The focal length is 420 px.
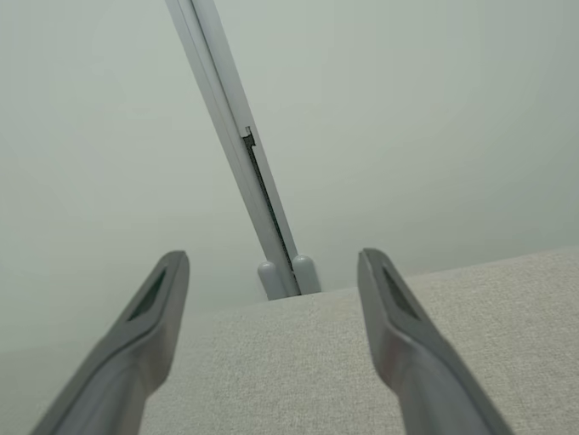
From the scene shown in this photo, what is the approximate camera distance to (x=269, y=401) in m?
0.331

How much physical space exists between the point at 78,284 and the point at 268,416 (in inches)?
27.87

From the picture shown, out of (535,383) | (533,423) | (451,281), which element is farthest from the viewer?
(451,281)

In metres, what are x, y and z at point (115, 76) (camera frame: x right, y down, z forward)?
(-0.282, -0.229, 0.668)

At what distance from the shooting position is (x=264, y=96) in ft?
2.173

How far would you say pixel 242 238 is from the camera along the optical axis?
2.576 ft

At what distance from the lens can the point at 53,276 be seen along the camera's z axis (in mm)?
871

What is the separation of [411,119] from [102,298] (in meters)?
0.712

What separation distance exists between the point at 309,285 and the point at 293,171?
8.99 inches

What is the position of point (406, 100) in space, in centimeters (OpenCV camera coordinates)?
(17.6, -17.5, 64.3)

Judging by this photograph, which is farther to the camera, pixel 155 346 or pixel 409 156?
pixel 409 156

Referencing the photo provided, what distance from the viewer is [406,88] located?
63.5 centimetres

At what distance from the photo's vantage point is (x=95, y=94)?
685 mm

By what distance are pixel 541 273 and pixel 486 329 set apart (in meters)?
0.098

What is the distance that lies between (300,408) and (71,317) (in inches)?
31.00

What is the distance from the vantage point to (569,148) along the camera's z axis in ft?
2.127

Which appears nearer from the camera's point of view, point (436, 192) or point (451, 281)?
point (451, 281)

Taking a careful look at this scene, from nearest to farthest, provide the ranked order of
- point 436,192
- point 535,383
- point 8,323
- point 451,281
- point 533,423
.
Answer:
point 533,423 → point 535,383 → point 451,281 → point 436,192 → point 8,323

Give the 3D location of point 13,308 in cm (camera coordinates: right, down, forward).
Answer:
(-63.6, 21.0, 92.6)

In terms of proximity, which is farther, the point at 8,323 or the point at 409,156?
the point at 8,323

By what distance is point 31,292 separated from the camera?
89.8cm

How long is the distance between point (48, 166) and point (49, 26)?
24.3 cm

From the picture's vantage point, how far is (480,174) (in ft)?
2.239
